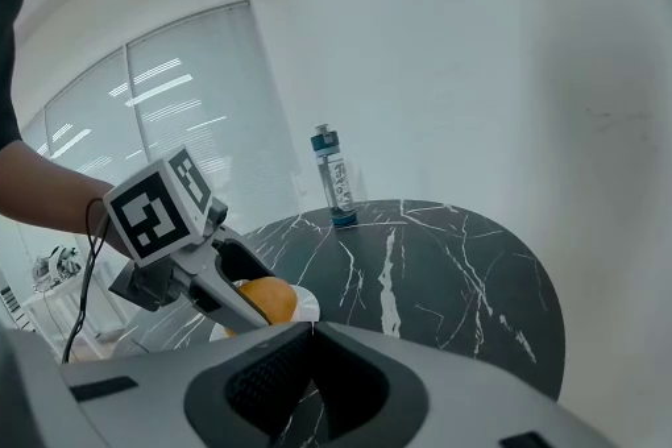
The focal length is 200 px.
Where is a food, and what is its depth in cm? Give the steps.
Position in the image: (274, 298)
Edge pixels: (256, 279), (292, 315)
Size in pixels = sqrt((292 - 256)^2 + (315 - 279)^2) = 51 px
True size: about 5.7 cm
Depth = focal length * true size / size in pixels = 200 * 5.7 / 51 = 22.4 cm
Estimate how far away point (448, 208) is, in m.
0.43
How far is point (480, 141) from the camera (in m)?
0.37
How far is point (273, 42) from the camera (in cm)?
116.0
